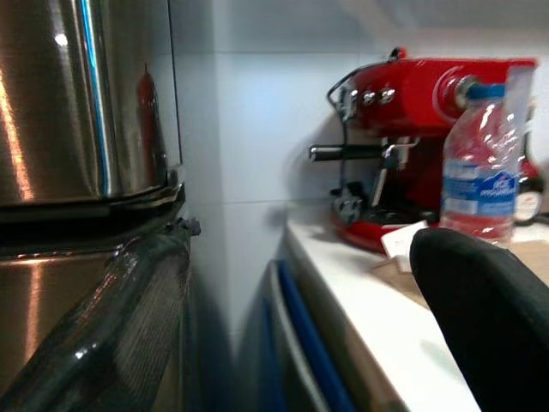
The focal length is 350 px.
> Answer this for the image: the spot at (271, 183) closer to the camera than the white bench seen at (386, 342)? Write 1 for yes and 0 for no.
0
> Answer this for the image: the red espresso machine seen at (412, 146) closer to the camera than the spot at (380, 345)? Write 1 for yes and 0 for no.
0
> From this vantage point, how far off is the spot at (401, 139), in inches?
21.1
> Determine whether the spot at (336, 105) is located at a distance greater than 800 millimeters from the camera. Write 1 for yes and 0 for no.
0
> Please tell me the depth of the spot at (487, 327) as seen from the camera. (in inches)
2.7
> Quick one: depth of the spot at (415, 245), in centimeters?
10.0
